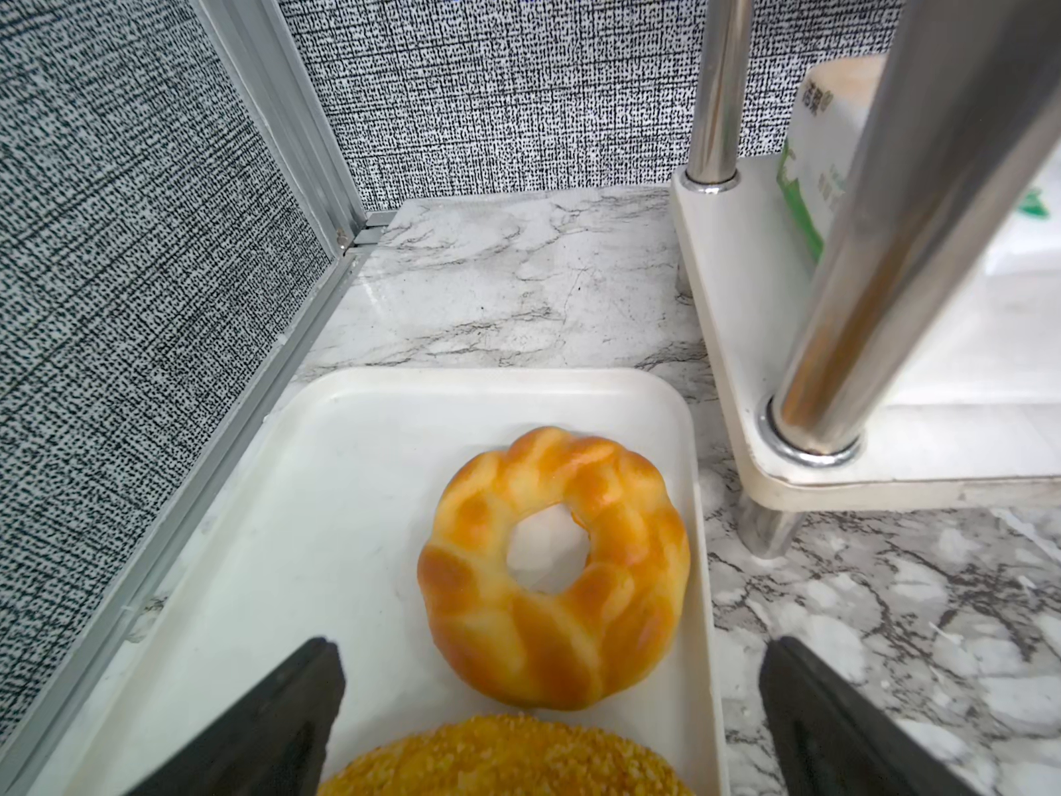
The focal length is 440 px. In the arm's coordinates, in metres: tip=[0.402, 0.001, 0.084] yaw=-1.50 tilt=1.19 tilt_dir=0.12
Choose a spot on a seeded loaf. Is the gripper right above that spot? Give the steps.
Seeded loaf: pixel (504, 757)
Spot straight below the gripper: (561, 707)
Error right in the image ≈ -0.015 m
Error up in the image ≈ -0.013 m
Image right, in the arm's axes = (cos(yaw), sin(yaw)) = (cos(-1.50), sin(-1.50)) = (0.071, -0.997)
Image up, in the arm's axes = (-sin(yaw), cos(yaw)) = (0.997, 0.071)
Move = error right × image right + error up × image up = -0.015 × (0.071, -0.997) + (-0.013) × (0.997, 0.071) = (-0.014, 0.014) m
Target = tip + move = (0.402, 0.001) + (-0.014, 0.014) = (0.388, 0.015) m
Length of the move = √((-0.014)² + 0.014²) = 0.01980 m
Lined up (within 0.02 m)? 0.01980 < 0.02, so yes
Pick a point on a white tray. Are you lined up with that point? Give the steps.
White tray: pixel (331, 482)
Spot straight below the gripper: (561, 707)
Error right in the image ≈ -0.115 m
Error up in the image ≈ 0.096 m
Image right, in the arm's axes = (cos(yaw), sin(yaw)) = (cos(-1.50), sin(-1.50)) = (0.071, -0.997)
Image up, in the arm's axes = (-sin(yaw), cos(yaw)) = (0.997, 0.071)
Move = error right × image right + error up × image up = -0.115 × (0.071, -0.997) + 0.096 × (0.997, 0.071) = (0.088, 0.121) m
Target = tip + move = (0.402, 0.001) + (0.088, 0.121) = (0.490, 0.122) m
Length of the move = √(0.088² + 0.121²) = 0.150 m
Lined up (within 0.02 m)? 0.150 ≥ 0.02, so no
